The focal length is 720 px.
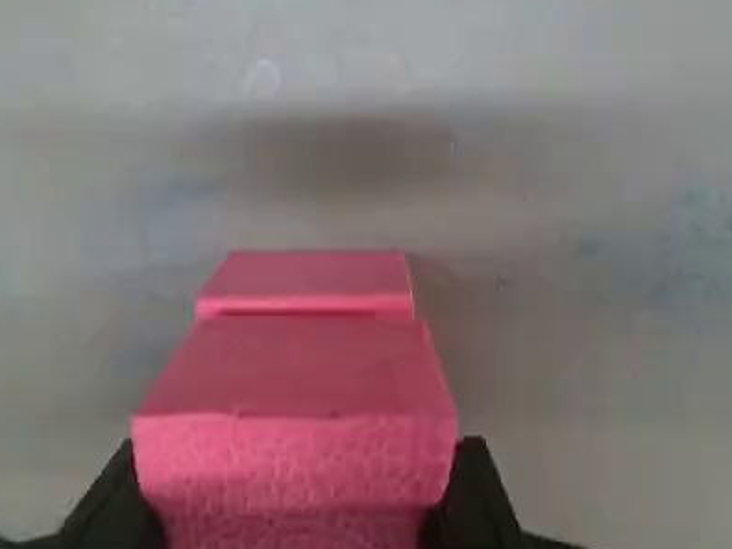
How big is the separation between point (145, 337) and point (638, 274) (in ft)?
0.591

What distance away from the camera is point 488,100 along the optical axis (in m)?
0.242

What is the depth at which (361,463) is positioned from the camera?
0.378 ft

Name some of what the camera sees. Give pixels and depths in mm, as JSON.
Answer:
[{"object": "red block", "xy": [300, 474], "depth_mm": 116}]

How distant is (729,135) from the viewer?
9.71 inches

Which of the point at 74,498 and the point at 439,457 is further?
the point at 74,498

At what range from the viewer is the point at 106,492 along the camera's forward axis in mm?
117

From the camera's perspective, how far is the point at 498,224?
25.3 cm

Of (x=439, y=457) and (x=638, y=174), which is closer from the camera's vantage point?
(x=439, y=457)

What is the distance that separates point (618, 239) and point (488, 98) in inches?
2.70

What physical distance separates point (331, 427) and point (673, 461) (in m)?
0.211

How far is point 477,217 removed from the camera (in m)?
0.252

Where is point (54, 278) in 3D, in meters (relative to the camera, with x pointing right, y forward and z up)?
(-0.112, 0.254, -0.001)

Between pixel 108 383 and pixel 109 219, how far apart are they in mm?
62

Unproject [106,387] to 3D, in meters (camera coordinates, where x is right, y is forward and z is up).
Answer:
(-0.096, 0.265, -0.042)

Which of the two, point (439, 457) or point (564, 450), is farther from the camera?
point (564, 450)

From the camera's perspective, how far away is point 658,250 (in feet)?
0.842

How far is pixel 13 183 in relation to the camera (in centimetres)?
24.5
